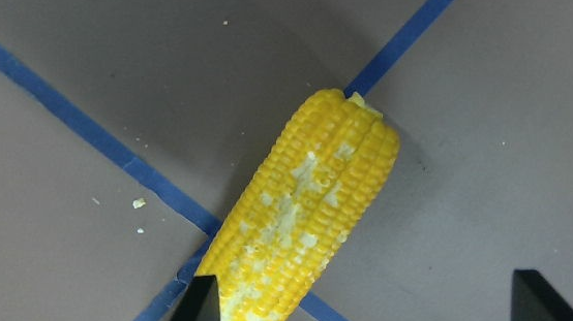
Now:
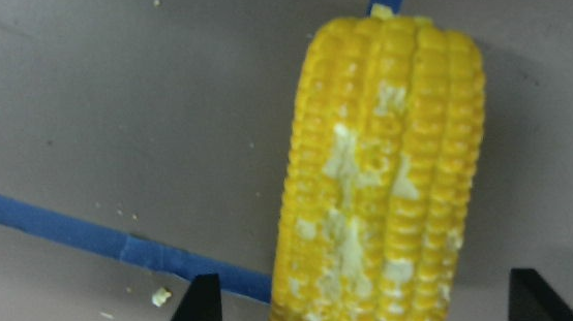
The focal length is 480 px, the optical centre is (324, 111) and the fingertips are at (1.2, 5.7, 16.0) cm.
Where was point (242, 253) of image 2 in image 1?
[204, 195]
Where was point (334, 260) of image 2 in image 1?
[275, 222]
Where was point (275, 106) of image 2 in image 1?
[269, 117]
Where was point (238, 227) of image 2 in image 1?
[209, 178]
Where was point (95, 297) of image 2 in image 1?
[94, 187]
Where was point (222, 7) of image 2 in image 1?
[264, 44]
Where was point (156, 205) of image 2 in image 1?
[163, 144]
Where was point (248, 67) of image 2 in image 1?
[262, 85]
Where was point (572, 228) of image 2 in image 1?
[407, 260]
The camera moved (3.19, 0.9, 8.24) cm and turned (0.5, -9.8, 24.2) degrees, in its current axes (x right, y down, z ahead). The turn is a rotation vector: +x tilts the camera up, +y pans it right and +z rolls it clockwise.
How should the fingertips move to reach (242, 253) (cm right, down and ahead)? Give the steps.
Same point in image 1: (204, 195)
Lens distortion: small
Corrected for the turn = (204, 195) rotated by (-0.5, 9.8, -24.2) degrees = (330, 222)
Shift in x = 330 - 242 = 88 px
Pixels from centre = 330 - 324 = 6 px
Depth = (focal length * move right - pixels from centre * move ahead) / shift = (480 * 3.19 - 6 * 8.24) / 88 = (1531.2 - 49.44) / 88 = 1481.76 / 88 = 16.8 cm
Right of the camera = (x - centre x) * depth / focal length = (242 - 324) * 16.8 / 480 = -2.9 cm
Down from the camera = (y - centre y) * depth / focal length = (253 - 111) * 16.8 / 480 = 5.0 cm
Offset = (right, down, depth) - fingertips = (-2.9, 5.0, 16.8) - (1.2, 5.7, 16.0) = (-4.1, -0.7, 0.8) cm
Is that point where the fingertips would close? maybe
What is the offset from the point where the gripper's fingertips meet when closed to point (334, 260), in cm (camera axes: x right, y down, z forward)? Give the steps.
Same point in image 1: (275, 222)
Lens distortion: small
Corrected for the turn = (275, 222) rotated by (-0.5, 9.8, -24.2) degrees = (406, 220)
Shift in x = 406 - 334 = 72 px
Pixels from centre = 406 - 324 = 82 px
Depth = (focal length * move right - pixels from centre * move ahead) / shift = (480 * 3.19 - 82 * 8.24) / 72 = (1531.2 - 675.68) / 72 = 855.52 / 72 = 11.9 cm
Right of the camera = (x - centre x) * depth / focal length = (334 - 324) * 11.9 / 480 = 0.2 cm
Down from the camera = (y - centre y) * depth / focal length = (260 - 111) * 11.9 / 480 = 3.7 cm
Offset = (right, down, depth) - fingertips = (0.2, 3.7, 11.9) - (1.2, 5.7, 16.0) = (-1.0, -2.0, -4.1) cm
Is that point where the fingertips would close? no
